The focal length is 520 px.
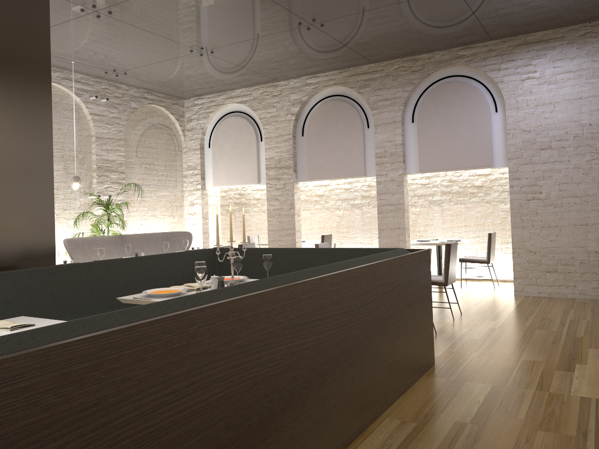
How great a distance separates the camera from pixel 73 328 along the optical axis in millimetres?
1613

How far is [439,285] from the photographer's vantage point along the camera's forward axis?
6224 mm

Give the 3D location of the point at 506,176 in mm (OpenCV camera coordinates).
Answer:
(3664, -470, 9183)

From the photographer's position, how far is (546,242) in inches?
296

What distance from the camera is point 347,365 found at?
9.66 feet

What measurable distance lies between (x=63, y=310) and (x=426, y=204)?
7422mm

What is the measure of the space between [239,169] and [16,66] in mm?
6424

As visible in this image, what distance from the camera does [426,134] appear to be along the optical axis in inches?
334

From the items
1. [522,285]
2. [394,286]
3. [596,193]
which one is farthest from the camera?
[522,285]

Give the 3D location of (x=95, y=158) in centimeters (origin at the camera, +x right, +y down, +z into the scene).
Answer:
(-351, -76, 890)

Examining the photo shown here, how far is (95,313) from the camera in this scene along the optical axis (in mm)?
4045

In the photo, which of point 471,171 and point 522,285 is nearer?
point 522,285

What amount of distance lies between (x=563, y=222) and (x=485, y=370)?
4.07 m

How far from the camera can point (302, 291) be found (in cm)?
254

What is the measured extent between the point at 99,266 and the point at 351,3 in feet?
14.0

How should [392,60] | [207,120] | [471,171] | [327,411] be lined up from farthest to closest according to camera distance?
[207,120] → [471,171] → [392,60] → [327,411]

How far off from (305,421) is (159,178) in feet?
27.2

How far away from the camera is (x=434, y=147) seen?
8.41m

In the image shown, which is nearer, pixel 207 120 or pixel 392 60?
pixel 392 60

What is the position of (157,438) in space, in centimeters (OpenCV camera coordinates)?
(-47, 77, 170)

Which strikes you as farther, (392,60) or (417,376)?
(392,60)

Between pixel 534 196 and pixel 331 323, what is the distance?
586cm

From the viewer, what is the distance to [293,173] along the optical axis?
381 inches
